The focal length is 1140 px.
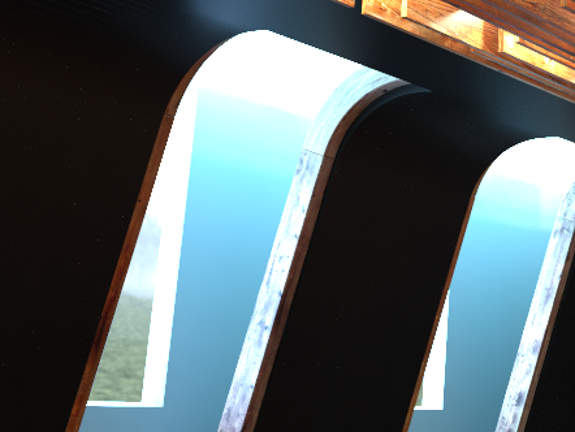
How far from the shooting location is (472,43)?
191 inches

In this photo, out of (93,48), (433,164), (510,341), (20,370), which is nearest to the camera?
(93,48)

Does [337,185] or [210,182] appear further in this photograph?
[210,182]

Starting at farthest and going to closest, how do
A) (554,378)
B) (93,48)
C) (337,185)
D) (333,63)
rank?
1. (554,378)
2. (333,63)
3. (337,185)
4. (93,48)

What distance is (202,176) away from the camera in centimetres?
780

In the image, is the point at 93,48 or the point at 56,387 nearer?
the point at 93,48

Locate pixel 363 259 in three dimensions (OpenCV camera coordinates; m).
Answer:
(0.48, 0.26, 7.43)

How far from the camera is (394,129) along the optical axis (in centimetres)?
713

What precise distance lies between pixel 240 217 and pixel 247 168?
352mm

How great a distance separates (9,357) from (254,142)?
308 cm

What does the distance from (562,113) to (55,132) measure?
314cm

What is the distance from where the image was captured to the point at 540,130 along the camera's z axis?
298 inches

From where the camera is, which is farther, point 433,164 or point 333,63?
point 333,63

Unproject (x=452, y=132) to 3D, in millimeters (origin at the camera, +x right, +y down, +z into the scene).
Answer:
(1060, -543, 7452)

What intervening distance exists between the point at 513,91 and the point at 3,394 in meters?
3.11

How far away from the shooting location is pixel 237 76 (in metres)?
8.04

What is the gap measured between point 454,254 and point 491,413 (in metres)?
2.96

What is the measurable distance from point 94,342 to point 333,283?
182cm

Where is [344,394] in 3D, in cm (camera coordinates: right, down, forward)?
(35, 112, 768)

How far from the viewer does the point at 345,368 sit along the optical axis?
25.0ft

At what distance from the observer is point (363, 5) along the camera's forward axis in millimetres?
4504

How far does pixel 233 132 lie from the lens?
26.3 ft

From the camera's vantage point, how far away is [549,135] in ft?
25.4
